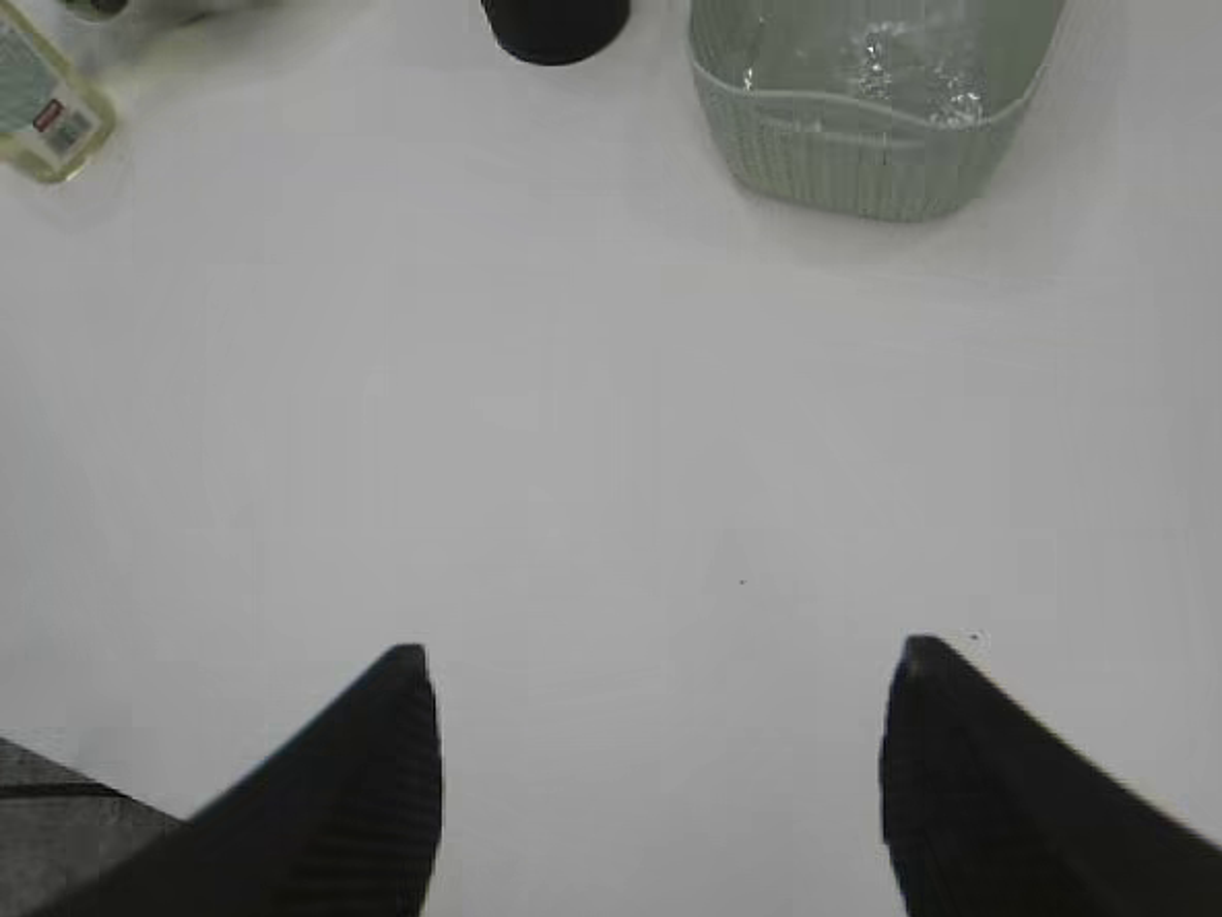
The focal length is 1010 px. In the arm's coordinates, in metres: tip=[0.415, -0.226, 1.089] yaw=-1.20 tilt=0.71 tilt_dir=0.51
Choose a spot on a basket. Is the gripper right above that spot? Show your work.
Basket: at (867, 168)
Where the gripper would land: (734, 721)
Error right in the picture ≈ 0.066 m
Error up in the picture ≈ 0.230 m
Picture right, in the arm's axes = (cos(yaw), sin(yaw)) = (cos(-1.20), sin(-1.20)) = (0.362, -0.932)
Picture up, in the arm's axes = (-sin(yaw), cos(yaw)) = (0.932, 0.362)
Move = error right × picture right + error up × picture up = 0.066 × (0.362, -0.932) + 0.230 × (0.932, 0.362) = (0.238, 0.022) m
Target = tip + move = (0.415, -0.226) + (0.238, 0.022) = (0.653, -0.204) m
Distance to move = √(0.238² + 0.022²) = 0.239 m
Lined up (within 0.02 m)? 0.239 ≥ 0.02, so no
